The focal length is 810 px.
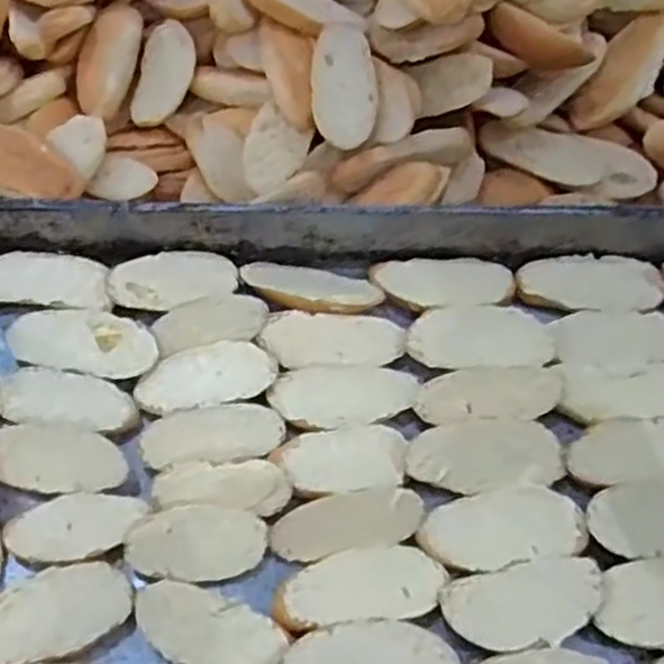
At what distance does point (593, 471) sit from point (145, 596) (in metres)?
0.272

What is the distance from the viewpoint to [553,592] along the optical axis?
467 mm

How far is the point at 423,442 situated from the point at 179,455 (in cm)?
14.7

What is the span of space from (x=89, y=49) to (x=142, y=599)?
1.210 ft

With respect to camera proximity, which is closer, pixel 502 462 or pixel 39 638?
pixel 39 638

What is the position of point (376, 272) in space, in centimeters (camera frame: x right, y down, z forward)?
(2.8, -4.0, 55.2)

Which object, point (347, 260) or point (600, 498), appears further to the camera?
point (347, 260)

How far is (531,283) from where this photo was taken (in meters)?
0.565

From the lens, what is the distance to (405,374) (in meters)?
0.527

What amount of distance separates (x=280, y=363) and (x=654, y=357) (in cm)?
23.9

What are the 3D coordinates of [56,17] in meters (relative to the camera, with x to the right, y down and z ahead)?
(-0.186, -0.214, 0.527)

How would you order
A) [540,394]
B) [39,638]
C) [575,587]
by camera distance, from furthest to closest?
1. [540,394]
2. [575,587]
3. [39,638]

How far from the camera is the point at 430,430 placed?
0.503 meters

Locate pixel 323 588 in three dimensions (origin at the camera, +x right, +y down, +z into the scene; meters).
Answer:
(-0.006, 0.141, 0.451)

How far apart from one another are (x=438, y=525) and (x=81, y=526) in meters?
0.206

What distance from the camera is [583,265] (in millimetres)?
573

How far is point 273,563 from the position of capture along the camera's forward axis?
0.470 metres

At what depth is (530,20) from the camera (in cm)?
54.8

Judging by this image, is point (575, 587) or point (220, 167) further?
point (220, 167)

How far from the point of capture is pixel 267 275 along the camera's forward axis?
1.780ft

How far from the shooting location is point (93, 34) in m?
0.553

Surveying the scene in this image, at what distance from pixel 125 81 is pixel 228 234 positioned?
0.441 ft

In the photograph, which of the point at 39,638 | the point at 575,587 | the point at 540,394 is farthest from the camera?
the point at 540,394
